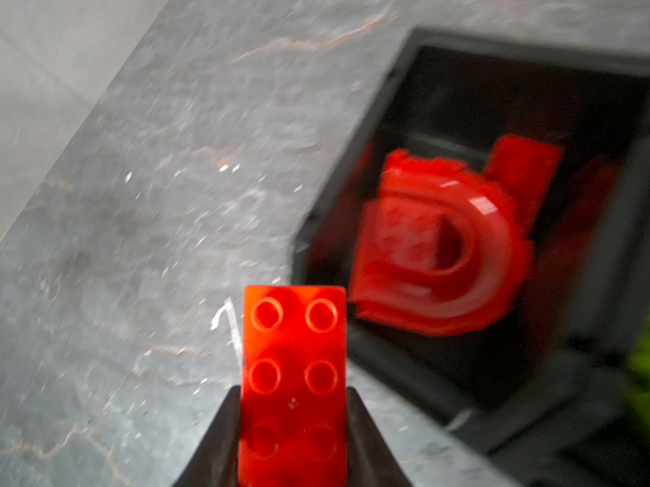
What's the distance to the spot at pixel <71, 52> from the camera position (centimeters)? It's about 37.1 centimeters away.
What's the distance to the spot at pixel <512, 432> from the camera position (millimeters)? Its depth is about 123 millimeters.
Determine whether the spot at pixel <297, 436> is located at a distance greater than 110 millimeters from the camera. nope
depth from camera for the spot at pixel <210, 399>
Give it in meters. Roughly 0.203 meters from the viewpoint.
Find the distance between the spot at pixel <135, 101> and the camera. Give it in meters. 0.333 meters or so.
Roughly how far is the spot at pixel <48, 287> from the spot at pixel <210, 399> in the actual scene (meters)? Estimated: 0.243 meters.
